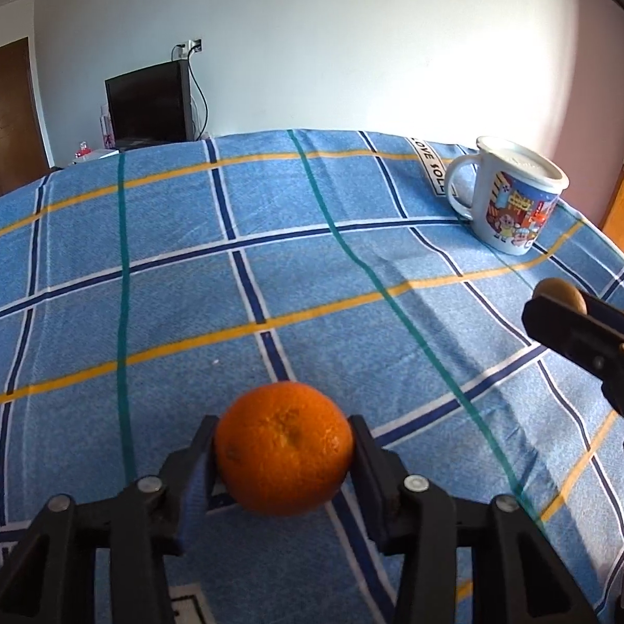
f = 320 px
Question: Would the orange make it through a 90 mm-wide passage?
Answer: yes

Question: How far is it from the orange at (285, 448) over to the blue checked cloth at (188, 258)?
Answer: 158 mm or so.

